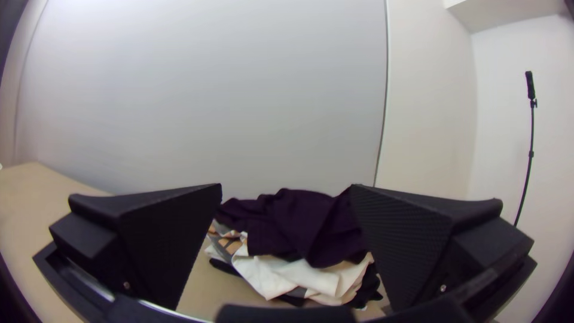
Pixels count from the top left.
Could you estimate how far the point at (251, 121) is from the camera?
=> Roughly 0.617 m
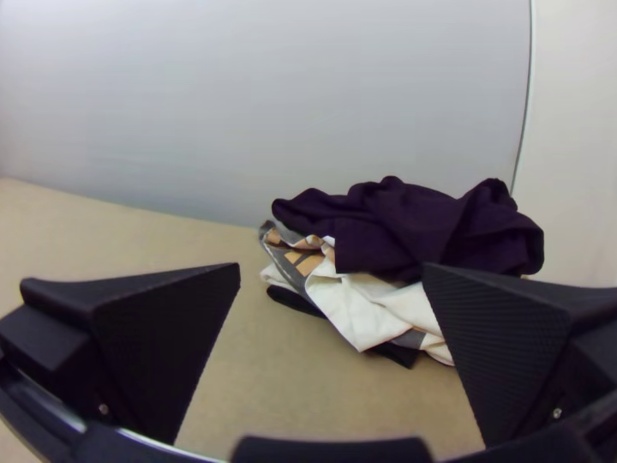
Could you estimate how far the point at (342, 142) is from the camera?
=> Roughly 0.578 m
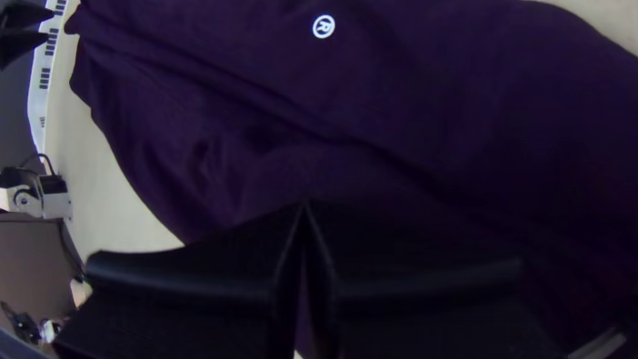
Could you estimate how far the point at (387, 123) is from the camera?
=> Roughly 0.121 m
